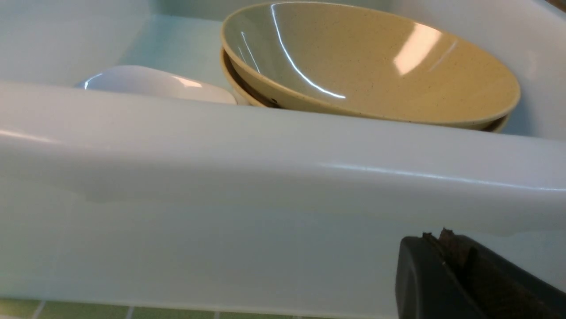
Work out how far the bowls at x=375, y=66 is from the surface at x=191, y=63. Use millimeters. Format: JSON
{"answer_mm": 217}

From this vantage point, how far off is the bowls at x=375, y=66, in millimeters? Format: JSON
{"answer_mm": 405}

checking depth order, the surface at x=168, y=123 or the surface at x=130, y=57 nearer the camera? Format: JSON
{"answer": "surface at x=168, y=123"}

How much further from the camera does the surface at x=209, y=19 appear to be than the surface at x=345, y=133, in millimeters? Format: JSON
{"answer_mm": 453}

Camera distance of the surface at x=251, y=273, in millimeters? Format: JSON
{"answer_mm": 183}

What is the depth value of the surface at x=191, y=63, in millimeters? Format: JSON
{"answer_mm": 478}

